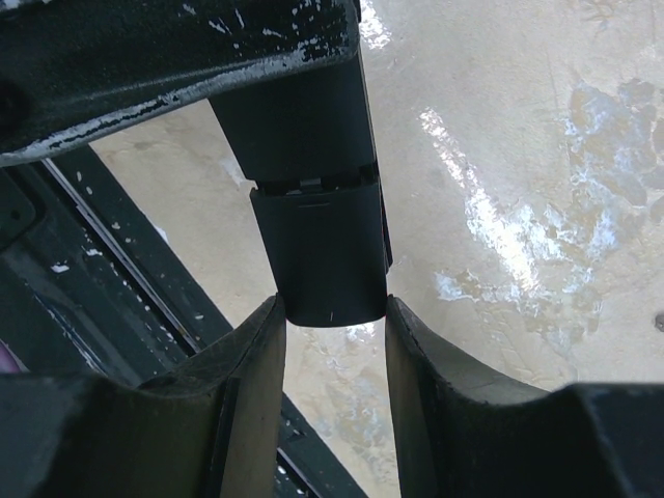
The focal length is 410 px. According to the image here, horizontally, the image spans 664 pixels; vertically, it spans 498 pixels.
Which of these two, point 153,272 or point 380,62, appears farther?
point 153,272

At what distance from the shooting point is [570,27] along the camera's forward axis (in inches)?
8.90

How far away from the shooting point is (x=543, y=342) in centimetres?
27.4

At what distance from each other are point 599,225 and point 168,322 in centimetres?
29.5

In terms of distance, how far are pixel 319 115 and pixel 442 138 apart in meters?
0.17

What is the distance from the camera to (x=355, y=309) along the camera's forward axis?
147mm

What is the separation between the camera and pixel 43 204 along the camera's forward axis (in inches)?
10.74

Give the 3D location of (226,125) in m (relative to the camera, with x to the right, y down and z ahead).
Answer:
(-0.029, -0.033, 0.103)

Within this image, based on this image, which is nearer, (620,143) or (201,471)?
(201,471)

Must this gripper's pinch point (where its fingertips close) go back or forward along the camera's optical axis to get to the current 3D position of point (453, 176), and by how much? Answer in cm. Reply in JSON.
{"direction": "forward", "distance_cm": 10.2}

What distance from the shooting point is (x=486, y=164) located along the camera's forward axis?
0.25 metres

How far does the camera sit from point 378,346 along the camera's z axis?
0.933ft

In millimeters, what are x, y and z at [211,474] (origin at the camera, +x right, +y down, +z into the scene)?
(-20, 35, 64)

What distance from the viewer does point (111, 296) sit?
11.29 inches

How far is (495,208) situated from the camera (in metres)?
0.25

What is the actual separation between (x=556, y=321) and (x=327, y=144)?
0.762 feet

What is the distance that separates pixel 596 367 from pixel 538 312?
58 millimetres

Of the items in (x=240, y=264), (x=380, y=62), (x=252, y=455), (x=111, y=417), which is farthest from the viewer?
(x=240, y=264)

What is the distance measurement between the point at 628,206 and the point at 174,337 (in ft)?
1.03

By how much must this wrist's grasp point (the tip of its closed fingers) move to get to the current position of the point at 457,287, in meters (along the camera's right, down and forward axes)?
(0.078, 0.004, 0.120)

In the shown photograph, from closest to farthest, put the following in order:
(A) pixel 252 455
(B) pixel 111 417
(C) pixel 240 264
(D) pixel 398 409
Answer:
1. (B) pixel 111 417
2. (A) pixel 252 455
3. (D) pixel 398 409
4. (C) pixel 240 264

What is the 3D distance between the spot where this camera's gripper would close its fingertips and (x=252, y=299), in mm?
146

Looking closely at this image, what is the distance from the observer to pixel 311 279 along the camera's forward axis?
0.14 m

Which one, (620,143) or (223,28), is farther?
(620,143)

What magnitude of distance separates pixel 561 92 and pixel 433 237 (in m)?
0.11

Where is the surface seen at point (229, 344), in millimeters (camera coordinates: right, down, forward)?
(-26, 21, 97)

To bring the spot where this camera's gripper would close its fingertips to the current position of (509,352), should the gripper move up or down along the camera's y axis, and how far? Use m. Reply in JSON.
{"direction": "down", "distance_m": 0.048}
